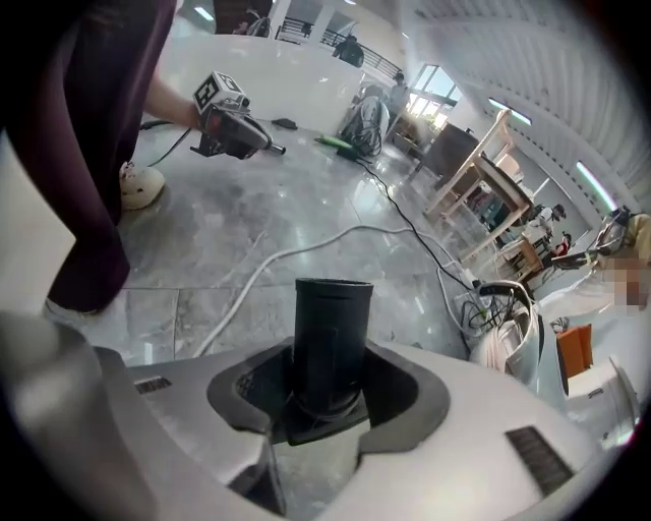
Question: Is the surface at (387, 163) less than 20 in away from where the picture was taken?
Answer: no

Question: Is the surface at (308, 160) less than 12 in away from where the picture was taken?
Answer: no

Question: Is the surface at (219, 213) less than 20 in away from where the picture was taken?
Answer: yes

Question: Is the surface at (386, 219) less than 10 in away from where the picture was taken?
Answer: no

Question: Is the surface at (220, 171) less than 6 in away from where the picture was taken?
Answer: no

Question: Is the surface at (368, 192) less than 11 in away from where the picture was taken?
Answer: no

